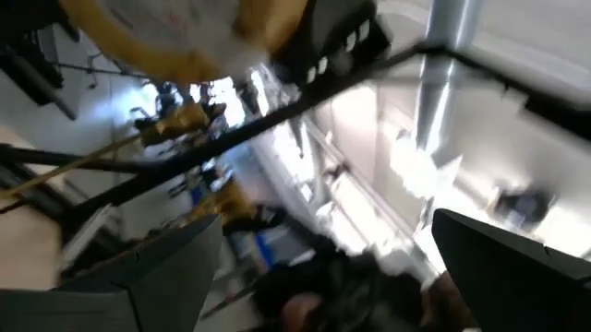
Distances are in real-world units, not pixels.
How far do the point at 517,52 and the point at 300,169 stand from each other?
11.652 feet

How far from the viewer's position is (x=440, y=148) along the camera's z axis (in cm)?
286.5

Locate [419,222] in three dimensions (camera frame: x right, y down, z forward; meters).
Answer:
(1.431, 0.629, 3.495)

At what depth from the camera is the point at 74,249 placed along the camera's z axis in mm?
613

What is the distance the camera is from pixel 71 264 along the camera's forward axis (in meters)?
0.608

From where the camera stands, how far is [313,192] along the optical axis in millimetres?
5115

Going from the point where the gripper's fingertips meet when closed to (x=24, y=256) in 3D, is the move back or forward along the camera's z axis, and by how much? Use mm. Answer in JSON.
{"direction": "forward", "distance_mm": 394}

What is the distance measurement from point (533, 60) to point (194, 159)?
2.092 meters

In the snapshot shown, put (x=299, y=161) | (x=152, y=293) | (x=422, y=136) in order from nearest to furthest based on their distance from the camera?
(x=152, y=293), (x=422, y=136), (x=299, y=161)

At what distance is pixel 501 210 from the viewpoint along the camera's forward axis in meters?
2.412

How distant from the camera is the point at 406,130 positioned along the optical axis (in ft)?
10.311

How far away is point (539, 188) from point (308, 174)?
10.688ft

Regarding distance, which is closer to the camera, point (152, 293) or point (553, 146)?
point (152, 293)

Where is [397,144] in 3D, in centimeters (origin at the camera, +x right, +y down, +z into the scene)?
(106.5, -26.6, 318.6)

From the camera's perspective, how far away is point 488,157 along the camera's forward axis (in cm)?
252.4

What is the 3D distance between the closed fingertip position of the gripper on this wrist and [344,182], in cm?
458.3

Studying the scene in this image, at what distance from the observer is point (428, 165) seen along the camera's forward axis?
2.919 metres

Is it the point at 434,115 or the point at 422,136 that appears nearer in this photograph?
the point at 434,115

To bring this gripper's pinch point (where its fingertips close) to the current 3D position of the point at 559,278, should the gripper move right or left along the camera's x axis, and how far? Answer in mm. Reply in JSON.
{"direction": "right", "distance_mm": 43}

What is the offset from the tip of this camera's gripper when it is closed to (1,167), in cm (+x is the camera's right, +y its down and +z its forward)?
(-54.6, -2.2, 42.6)

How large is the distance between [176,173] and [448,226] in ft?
2.270

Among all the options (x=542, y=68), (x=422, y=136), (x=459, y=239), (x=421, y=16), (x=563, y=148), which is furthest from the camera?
(x=422, y=136)

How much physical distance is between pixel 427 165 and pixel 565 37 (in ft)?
4.846

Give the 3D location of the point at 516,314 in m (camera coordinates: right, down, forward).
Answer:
(0.053, 0.035, 0.071)

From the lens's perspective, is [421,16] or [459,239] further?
[421,16]

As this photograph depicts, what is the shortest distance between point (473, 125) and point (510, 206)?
0.712m

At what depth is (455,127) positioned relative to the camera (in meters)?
2.688
